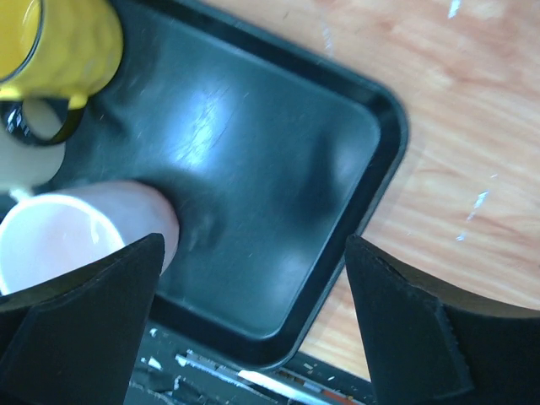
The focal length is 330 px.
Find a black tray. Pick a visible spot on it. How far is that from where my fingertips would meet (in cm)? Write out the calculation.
Where the fingertips would meet: pixel (253, 243), depth ≈ 14.9 cm
Black tray: pixel (272, 147), depth ≈ 25.1 cm
Ahead = object depth - fingertip depth = 25.1 - 14.9 = 10.2 cm
Right of the fingertips ≈ 1.1 cm
Down from the fingertips ≈ -6.0 cm
Distance = sqrt(ahead^2 + right^2 + down^2) = sqrt(10.2^2 + 1.1^2 + (-6.0)^2) = 11.9 cm
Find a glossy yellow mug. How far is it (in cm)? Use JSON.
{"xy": [61, 45], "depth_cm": 18.7}
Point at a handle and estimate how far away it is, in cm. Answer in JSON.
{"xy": [13, 120], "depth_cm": 19.4}
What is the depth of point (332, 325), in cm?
27.5
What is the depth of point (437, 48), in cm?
22.6
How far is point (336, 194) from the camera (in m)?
0.25
